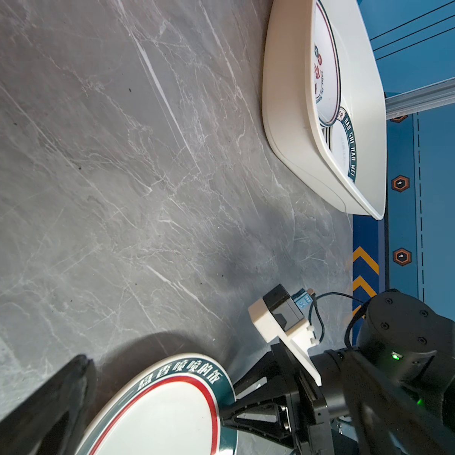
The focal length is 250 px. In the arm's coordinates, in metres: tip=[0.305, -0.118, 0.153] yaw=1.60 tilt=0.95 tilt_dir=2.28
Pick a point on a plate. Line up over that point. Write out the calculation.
Plate: at (159, 418)
Where the gripper would land: (73, 307)
Gap right in the picture ≈ 0.076 m
Gap up in the picture ≈ -0.106 m
Picture right, in the arm's axes = (cos(yaw), sin(yaw)) = (cos(1.60), sin(1.60)) = (-0.029, 1.000)
Picture up, in the arm's axes = (-sin(yaw), cos(yaw)) = (-1.000, -0.029)
Move = gap right * picture right + gap up * picture up = 0.076 * (-0.029, 1.000) + (-0.106) * (-1.000, -0.029) = (0.104, 0.079) m
Goal = tip + move = (0.305, -0.118) + (0.104, 0.079) = (0.409, -0.039) m
Length of the move = sqrt(0.104^2 + 0.079^2) = 0.131 m
Lined up before the move (within 0.02 m)? 0.131 >= 0.02, so no
